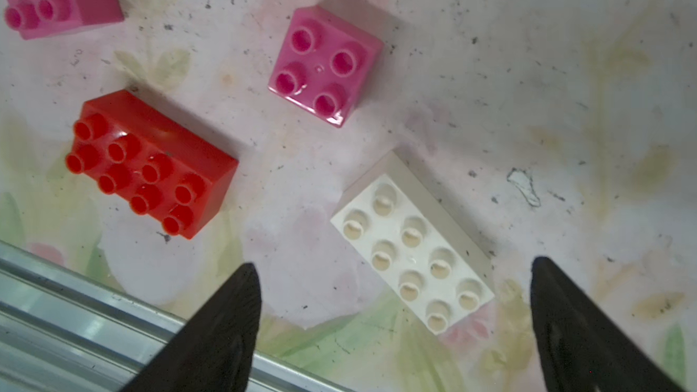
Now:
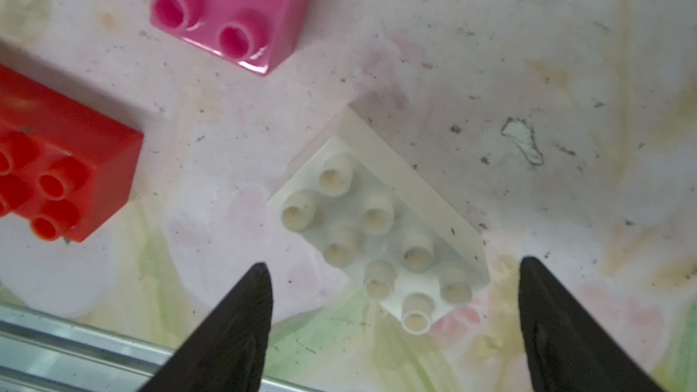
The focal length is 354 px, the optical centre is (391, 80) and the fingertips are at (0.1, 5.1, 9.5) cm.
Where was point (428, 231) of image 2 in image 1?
[448, 250]
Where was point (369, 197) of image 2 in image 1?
[406, 220]
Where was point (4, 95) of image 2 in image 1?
[152, 127]
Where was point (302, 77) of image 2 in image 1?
[360, 128]
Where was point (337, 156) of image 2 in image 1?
[384, 187]
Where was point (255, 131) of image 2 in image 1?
[321, 164]
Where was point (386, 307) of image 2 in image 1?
[413, 310]
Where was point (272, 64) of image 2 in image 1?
[344, 119]
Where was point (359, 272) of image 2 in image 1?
[395, 279]
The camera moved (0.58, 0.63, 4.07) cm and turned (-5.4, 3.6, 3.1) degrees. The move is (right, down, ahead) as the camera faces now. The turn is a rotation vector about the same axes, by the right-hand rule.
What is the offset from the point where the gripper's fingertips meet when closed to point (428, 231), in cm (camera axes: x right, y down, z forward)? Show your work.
Match in image 1: (448, 250)
Lens distortion: small, but non-square pixels can throw off triangulation
Depth ≈ 10.1 cm
Right of the camera ≈ 1.1 cm
Down from the camera ≈ 4.0 cm
Offset = (right, down, depth) − fingertips = (1.1, 4.0, 10.1) − (0.1, 5.1, 9.5) = (1.0, -1.1, 0.6) cm
Between the fingers? maybe
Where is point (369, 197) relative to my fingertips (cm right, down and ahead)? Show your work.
Match in image 1: (406, 220)
Lens distortion: small
Without the rotation = (406, 220) rotated by (5.4, -3.6, -3.1) degrees = (390, 182)
Parallax in x = 390 − 369 = 21 px
Pixels from centre = 390 − 391 = -1 px
Depth = (focal length × move right − pixels from centre × move ahead) ÷ parallax = (354 × 0.58 − (-1) × 4.07) ÷ 21 = (205.32 − (-4.07)) ÷ 21 = 209.39 ÷ 21 = 10.0 cm
Right of the camera ≈ -0.6 cm
Down from the camera ≈ 3.1 cm
Offset = (right, down, depth) − fingertips = (-0.6, 3.1, 10.0) − (0.1, 5.1, 9.5) = (-0.7, -2.0, 0.5) cm
Between the fingers? maybe
